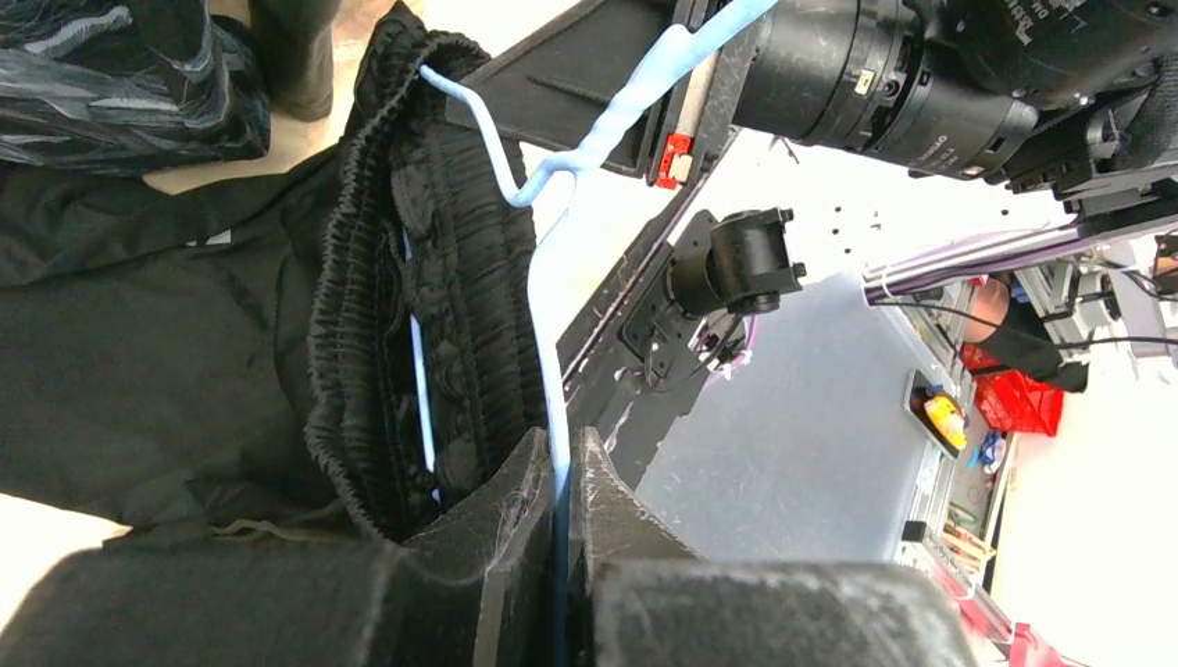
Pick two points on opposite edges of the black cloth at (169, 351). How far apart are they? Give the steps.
Real size ≈ 20.3 cm
Edges: (169, 196), (169, 521)
Size in pixels = 521 - 196 = 325 px
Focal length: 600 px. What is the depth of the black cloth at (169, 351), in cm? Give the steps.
Distance = focal length · real size / size in pixels = 600 · 20.3 / 325 = 37.5 cm
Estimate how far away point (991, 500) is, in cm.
264.1
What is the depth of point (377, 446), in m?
0.189
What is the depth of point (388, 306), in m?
0.204
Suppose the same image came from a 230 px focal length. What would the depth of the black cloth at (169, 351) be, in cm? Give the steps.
Distance = focal length · real size / size in pixels = 230 · 20.3 / 325 = 14.4 cm
